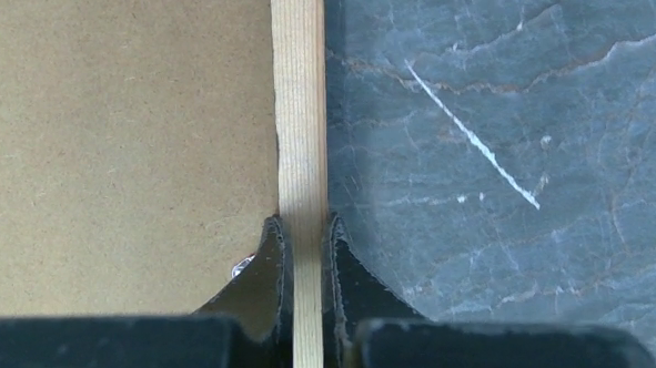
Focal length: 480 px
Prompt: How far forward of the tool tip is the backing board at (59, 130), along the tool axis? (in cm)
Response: 2.5 cm

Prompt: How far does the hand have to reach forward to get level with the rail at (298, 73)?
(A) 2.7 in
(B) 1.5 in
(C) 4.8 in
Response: (B) 1.5 in

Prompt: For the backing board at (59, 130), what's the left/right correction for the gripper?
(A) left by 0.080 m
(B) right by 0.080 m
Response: (A) left by 0.080 m

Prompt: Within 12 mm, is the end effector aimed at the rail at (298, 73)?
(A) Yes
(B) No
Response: (B) No

